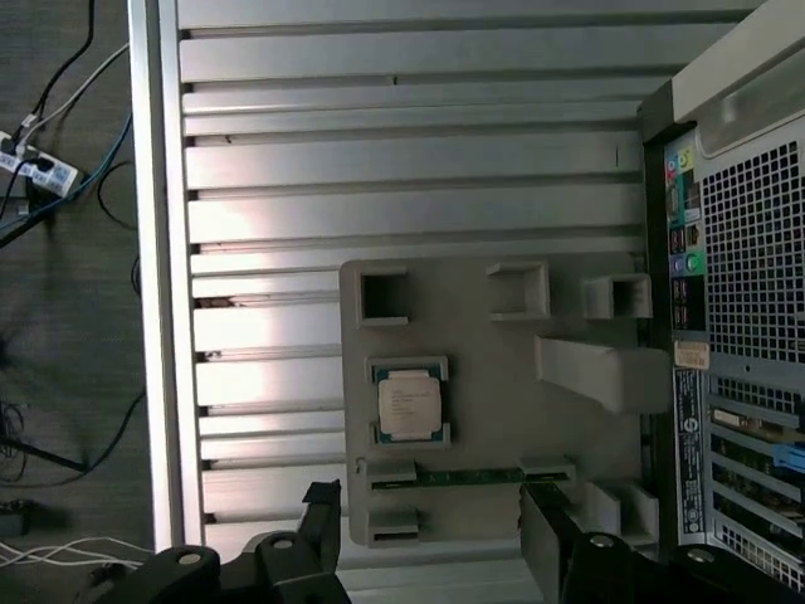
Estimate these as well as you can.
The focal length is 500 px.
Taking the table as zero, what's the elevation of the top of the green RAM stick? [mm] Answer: Its top is 31mm up.
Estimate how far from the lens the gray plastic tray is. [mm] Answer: 360mm or so.
